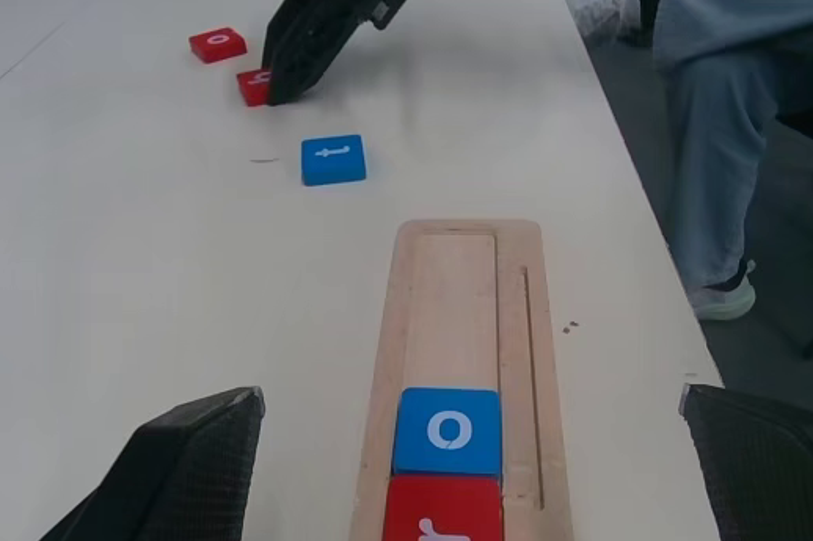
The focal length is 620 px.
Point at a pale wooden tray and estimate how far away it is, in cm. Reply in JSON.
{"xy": [466, 300], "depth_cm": 23.7}
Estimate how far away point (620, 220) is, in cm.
27.3
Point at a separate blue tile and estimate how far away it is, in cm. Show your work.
Location: (446, 427)
Edges: (397, 430), (502, 433)
Span in the image = sqrt((502 - 397)^2 + (433 - 430)^2) = 105 px
True span ≈ 3.1 cm
Distance = focal length * true span / span in the image = 620 * 3.1 / 105 = 18.3 cm
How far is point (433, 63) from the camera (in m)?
0.392
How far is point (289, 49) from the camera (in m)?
0.336
